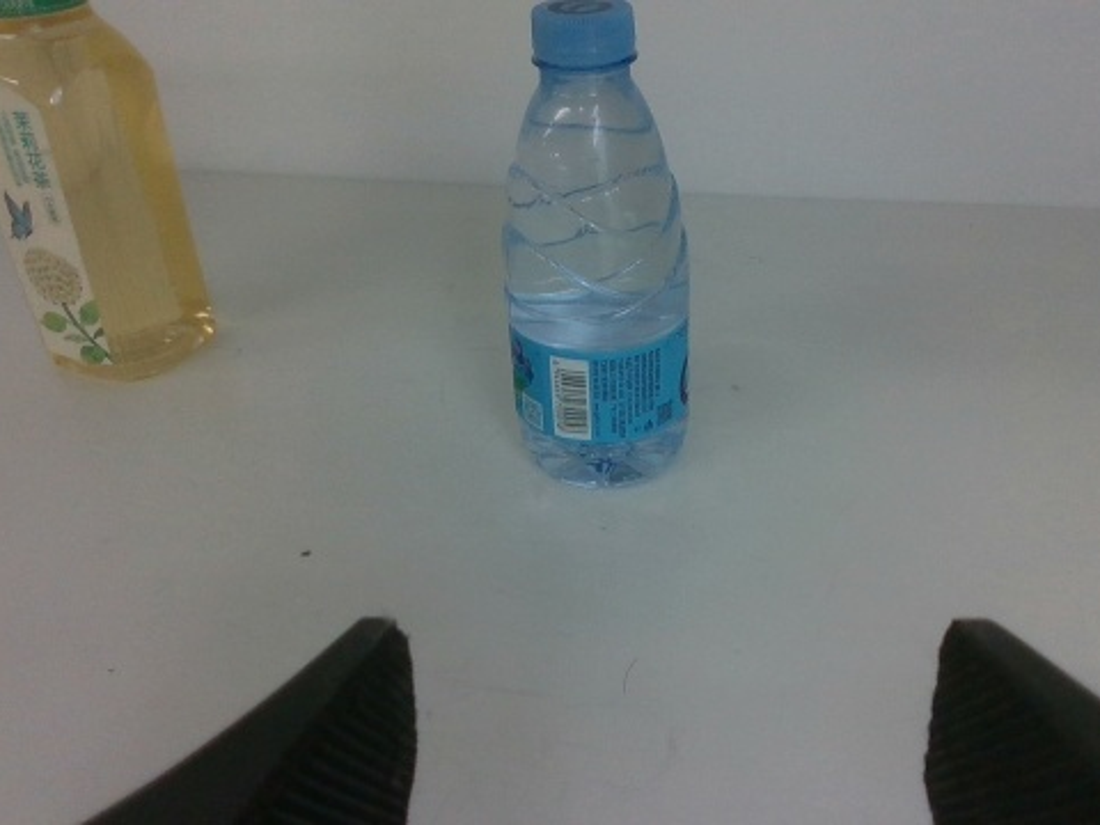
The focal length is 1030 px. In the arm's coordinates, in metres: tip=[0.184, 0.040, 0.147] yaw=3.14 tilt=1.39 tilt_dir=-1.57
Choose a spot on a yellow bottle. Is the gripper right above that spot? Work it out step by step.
Yellow bottle: pixel (85, 207)
Where the gripper would land: below the image
Error right in the image ≈ -0.222 m
Error up in the image ≈ 0.311 m
Image right, in the arm's axes = (cos(yaw), sin(yaw)) = (cos(3.14), sin(3.14)) = (-1.000, 0.002)
Image up, in the arm's axes = (-sin(yaw), cos(yaw)) = (-0.002, -1.000)
Move = error right × image right + error up × image up = -0.222 × (-1.000, 0.002) + 0.311 × (-0.002, -1.000) = (0.221, -0.311) m
New position = tip + move = (0.184, 0.040) + (0.221, -0.311) = (0.405, -0.271) m
Distance to move = √(0.221² + (-0.311)²) = 0.382 m
Lined up (within 0.02 m)? 0.382 ≥ 0.02, so no
